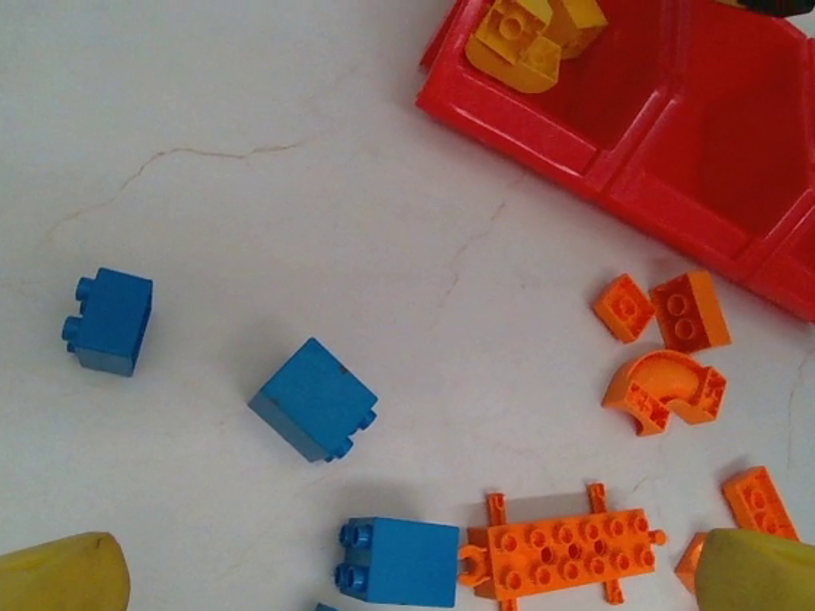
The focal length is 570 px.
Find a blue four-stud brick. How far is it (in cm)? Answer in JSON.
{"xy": [402, 560], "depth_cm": 22.3}
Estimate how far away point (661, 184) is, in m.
0.33
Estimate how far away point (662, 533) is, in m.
0.30
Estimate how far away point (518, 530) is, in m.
0.26
